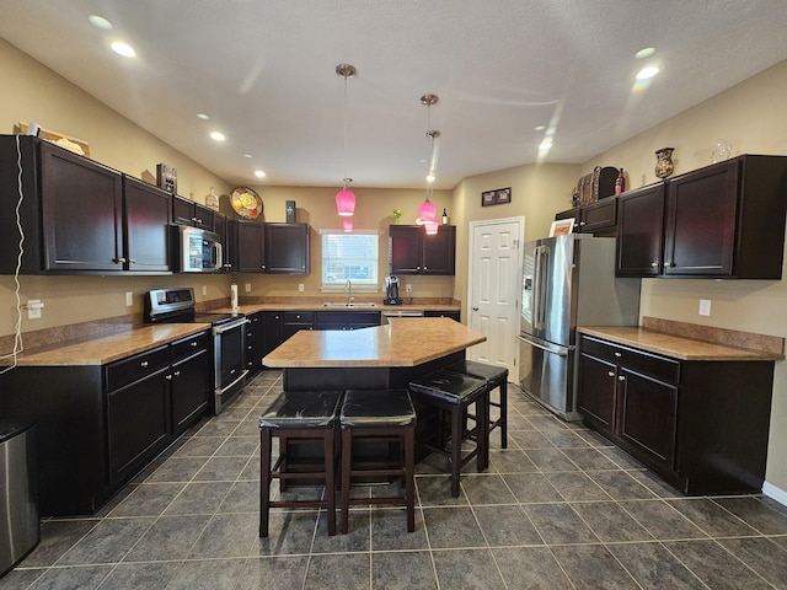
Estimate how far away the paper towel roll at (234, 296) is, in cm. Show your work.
Edge pixels: (233, 283), (234, 309)
Physical span ≈ 35.6 cm
Apparent span = √((234 - 233)² + (309 - 283)²) = 26 px
Focal length ≈ 340 px
Distance = focal length · physical span / apparent span = 340 · 35.6 / 26 = 465.5 cm
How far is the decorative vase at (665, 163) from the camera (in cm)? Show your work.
Edge pixels: (665, 147), (665, 179)
Physical span ≈ 27.1 cm
Apparent span = 179 - 147 = 32 px
Distance = focal length · physical span / apparent span = 340 · 27.1 / 32 = 287.9 cm
